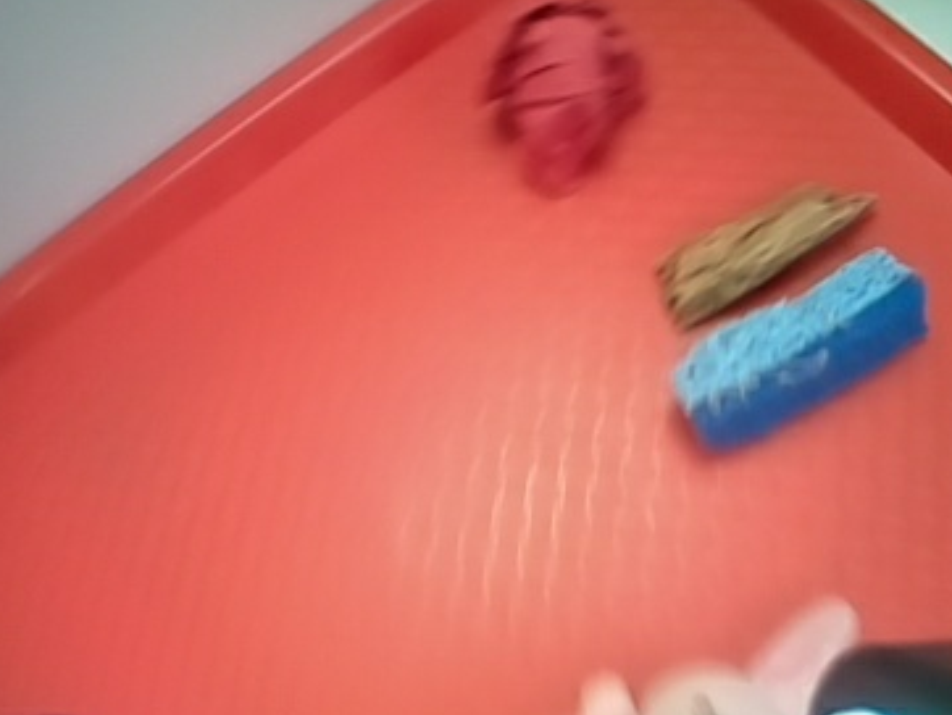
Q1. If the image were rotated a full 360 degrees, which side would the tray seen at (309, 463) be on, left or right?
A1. left

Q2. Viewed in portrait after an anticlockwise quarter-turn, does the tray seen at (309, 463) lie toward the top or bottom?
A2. bottom

